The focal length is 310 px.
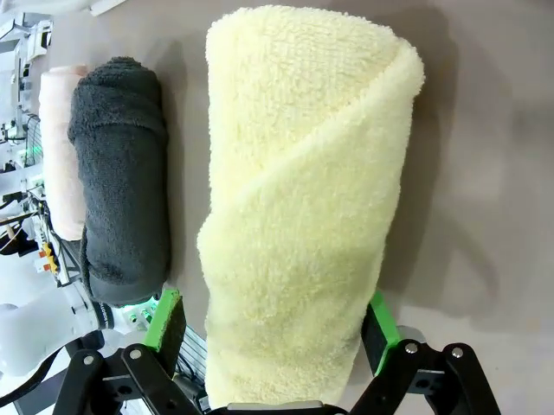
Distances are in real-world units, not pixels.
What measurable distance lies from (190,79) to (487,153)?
19.3 centimetres

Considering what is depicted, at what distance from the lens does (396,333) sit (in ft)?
0.333

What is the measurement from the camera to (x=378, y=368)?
9.9 centimetres

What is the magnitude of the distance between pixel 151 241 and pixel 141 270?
0.99 inches

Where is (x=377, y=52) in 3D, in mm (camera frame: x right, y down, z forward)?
(30, -48, 82)

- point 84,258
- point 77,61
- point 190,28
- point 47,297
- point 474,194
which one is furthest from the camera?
point 47,297

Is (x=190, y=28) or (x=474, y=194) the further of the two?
(x=190, y=28)

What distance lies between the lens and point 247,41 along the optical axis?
0.274 ft

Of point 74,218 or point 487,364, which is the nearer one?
point 487,364

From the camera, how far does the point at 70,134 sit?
7.66 inches

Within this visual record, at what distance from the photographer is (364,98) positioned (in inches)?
3.34

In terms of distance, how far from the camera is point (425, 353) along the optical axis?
0.299 feet

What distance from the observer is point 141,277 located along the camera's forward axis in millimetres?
240

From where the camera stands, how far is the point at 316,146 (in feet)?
0.284

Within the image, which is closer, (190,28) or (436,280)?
(436,280)

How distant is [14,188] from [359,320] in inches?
64.89

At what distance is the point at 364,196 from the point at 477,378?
0.230 ft

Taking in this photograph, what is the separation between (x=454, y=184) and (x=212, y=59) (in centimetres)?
10.7

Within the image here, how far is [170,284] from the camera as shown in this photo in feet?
0.972

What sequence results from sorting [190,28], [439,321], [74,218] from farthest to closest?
[74,218] > [190,28] > [439,321]

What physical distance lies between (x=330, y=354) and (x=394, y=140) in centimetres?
8.4

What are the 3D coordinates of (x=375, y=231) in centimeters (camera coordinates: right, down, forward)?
(3.2, 0.6, 10.0)

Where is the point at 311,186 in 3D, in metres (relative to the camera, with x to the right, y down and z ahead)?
(0.010, -0.008, 0.090)
